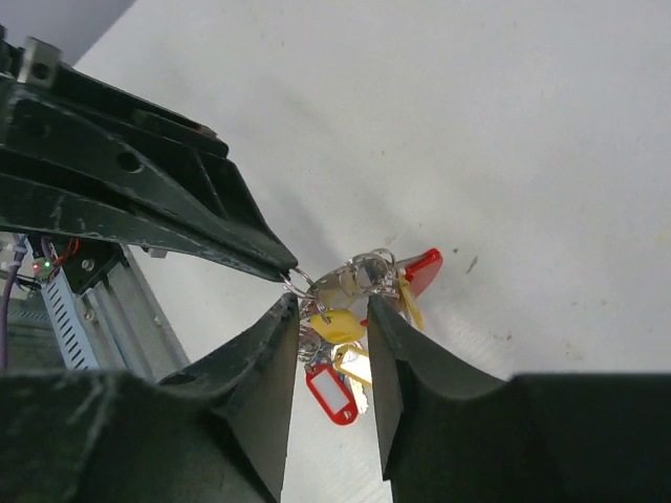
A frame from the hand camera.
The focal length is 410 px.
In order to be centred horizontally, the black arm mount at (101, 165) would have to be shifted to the right.
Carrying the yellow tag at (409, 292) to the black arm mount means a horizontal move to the left in the frame.
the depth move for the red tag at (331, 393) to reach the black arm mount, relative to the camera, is closer
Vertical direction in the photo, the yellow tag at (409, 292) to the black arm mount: up.
